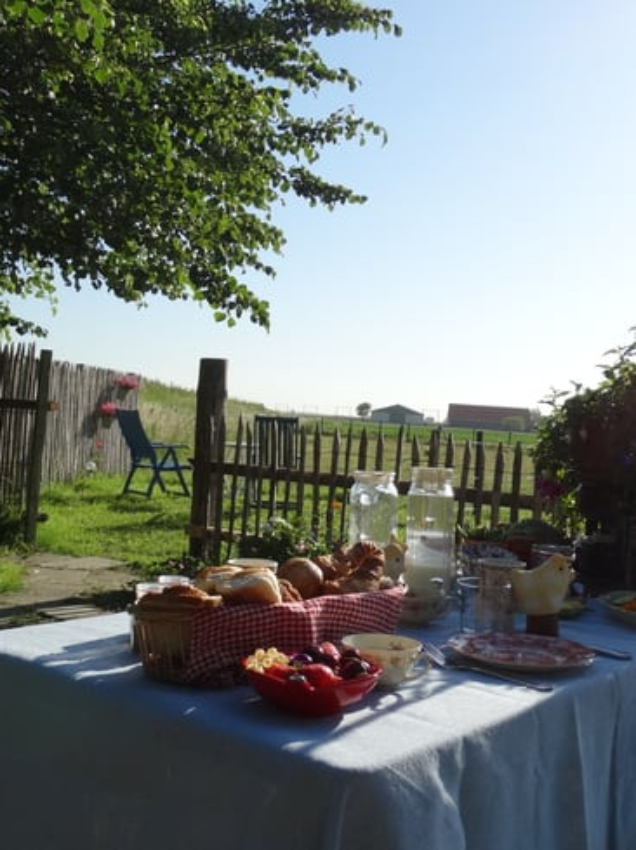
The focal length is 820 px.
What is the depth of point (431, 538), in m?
2.041
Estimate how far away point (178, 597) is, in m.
1.385
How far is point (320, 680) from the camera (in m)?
1.241
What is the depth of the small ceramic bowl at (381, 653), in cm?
143.0
